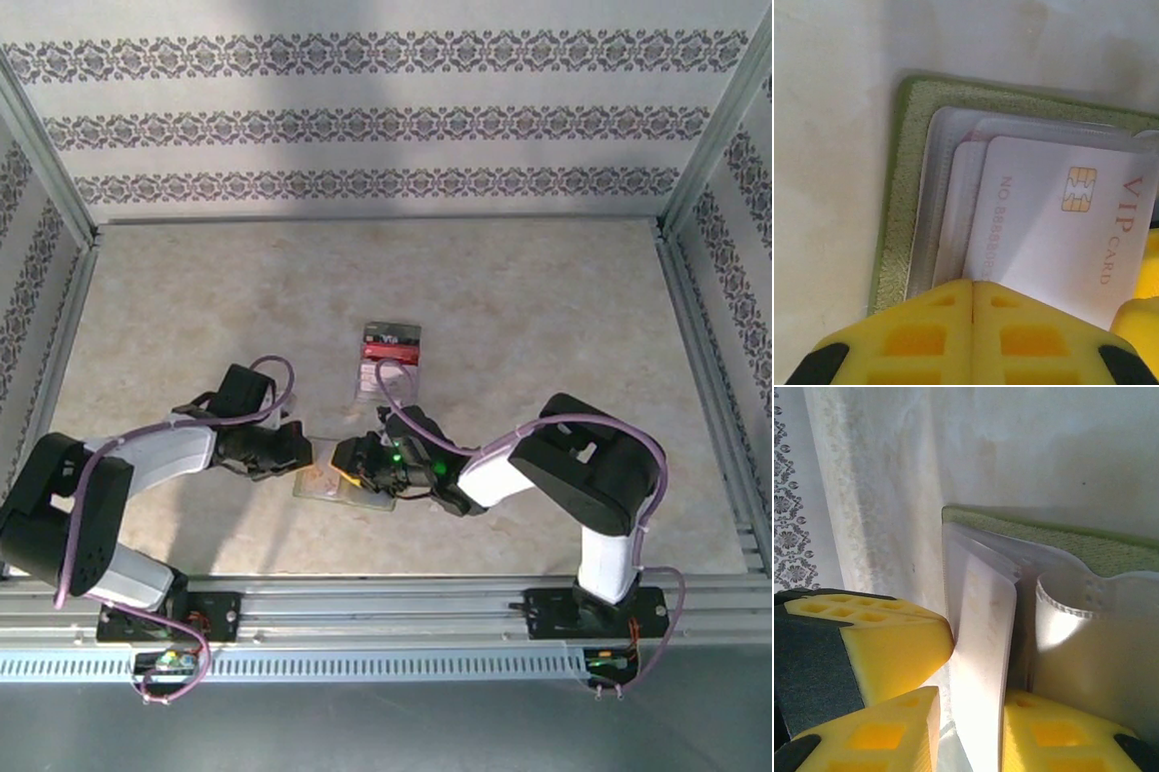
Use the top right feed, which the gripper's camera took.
Is the white credit card at <1059, 233> still farther away than 2.6 centimetres along the line the tool tip is pointing?
No
In the tool frame, what's the up-or-down component of the offset to the white credit card at <1059, 233> from the tool axis? No need to be exact.
Up 1 centimetre
How far left or right should I steer the arm to line up with the white credit card at <1059, 233>? No need to be exact.
Right 2 centimetres
